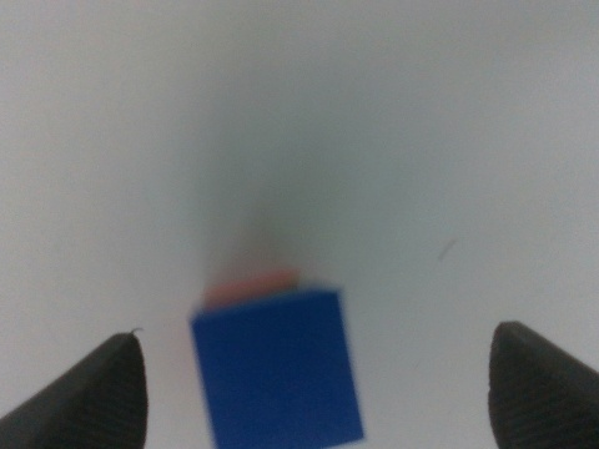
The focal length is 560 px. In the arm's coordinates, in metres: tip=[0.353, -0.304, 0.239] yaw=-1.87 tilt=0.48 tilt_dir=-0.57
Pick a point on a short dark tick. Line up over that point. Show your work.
Short dark tick: pixel (447, 250)
Spot straight below the gripper: (262, 305)
Offset right in the picture ≈ 0.115 m
Offset up in the picture ≈ 0.029 m
Picture right, in the arm's axes = (cos(yaw), sin(yaw)) = (cos(-1.87), sin(-1.87)) = (-0.295, -0.956)
Picture up, in the arm's axes = (-sin(yaw), cos(yaw)) = (0.956, -0.295)
Move = offset right · picture right + offset up · picture up = 0.115 · (-0.295, -0.956) + 0.029 · (0.956, -0.295) = (-0.006, -0.118) m
New position = tip + move = (0.353, -0.304) + (-0.006, -0.118) = (0.347, -0.422) m
Distance to move = √((-0.006)² + (-0.118)²) = 0.118 m
Lined up to begin with (within 0.02 m)? 0.118 ≥ 0.02, so no
